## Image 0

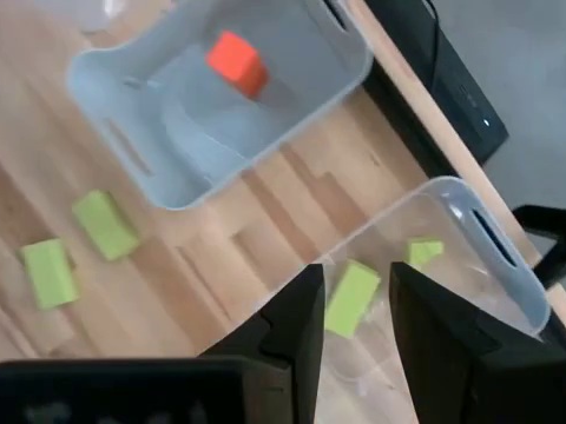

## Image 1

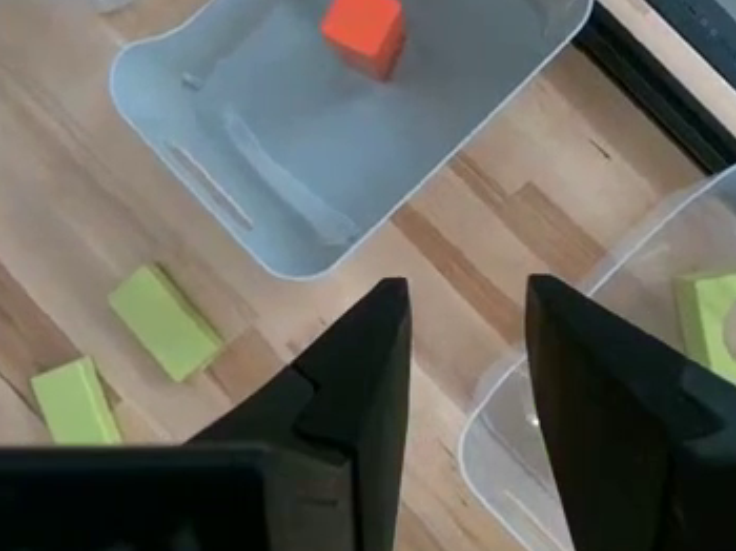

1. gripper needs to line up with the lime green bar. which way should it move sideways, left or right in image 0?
left
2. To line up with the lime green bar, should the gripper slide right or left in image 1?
right
